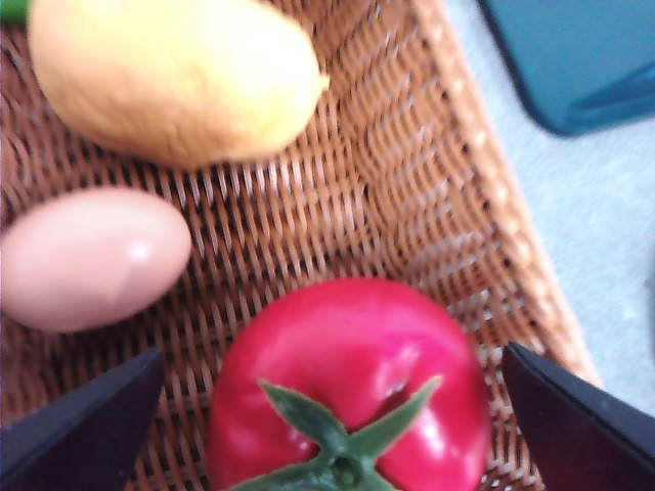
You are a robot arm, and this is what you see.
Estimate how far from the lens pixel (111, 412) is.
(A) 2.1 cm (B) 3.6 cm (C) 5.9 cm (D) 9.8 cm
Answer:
D
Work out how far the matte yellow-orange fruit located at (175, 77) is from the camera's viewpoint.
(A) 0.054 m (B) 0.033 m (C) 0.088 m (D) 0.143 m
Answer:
D
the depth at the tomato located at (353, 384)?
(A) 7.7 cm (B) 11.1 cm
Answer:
B
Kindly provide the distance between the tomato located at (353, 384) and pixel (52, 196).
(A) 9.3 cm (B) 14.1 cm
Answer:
B
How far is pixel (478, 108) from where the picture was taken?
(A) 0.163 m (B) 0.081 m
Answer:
A
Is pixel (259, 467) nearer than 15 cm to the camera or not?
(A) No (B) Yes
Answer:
B
